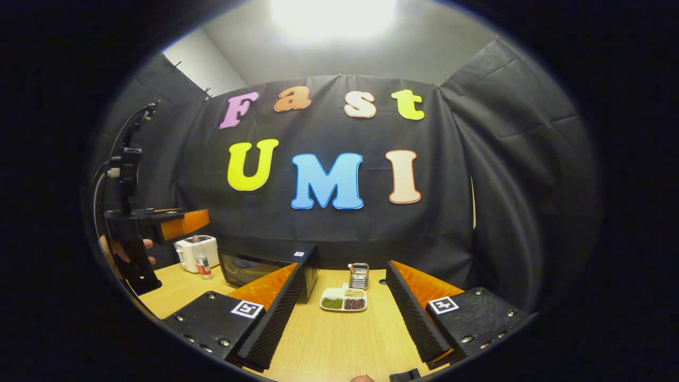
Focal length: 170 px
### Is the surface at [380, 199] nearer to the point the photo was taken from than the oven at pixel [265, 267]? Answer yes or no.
no

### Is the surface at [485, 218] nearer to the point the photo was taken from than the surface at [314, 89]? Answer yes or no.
yes

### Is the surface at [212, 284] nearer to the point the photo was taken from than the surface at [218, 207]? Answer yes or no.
yes

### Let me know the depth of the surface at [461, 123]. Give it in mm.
693 mm

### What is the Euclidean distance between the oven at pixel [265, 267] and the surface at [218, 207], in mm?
580 mm

